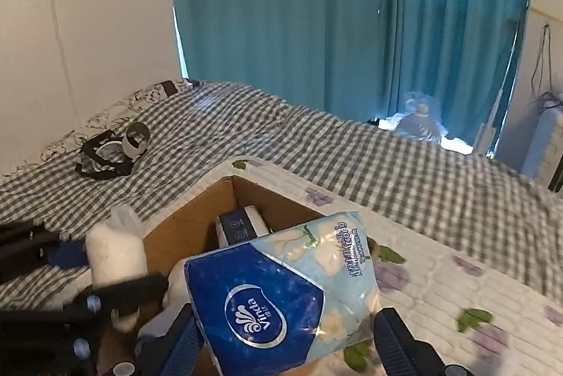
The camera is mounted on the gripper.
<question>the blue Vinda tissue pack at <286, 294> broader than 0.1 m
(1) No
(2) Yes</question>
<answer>(1) No</answer>
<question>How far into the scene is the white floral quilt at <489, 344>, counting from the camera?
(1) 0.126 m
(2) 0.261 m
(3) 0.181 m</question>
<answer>(2) 0.261 m</answer>
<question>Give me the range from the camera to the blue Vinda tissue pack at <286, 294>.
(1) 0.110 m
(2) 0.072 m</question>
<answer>(1) 0.110 m</answer>
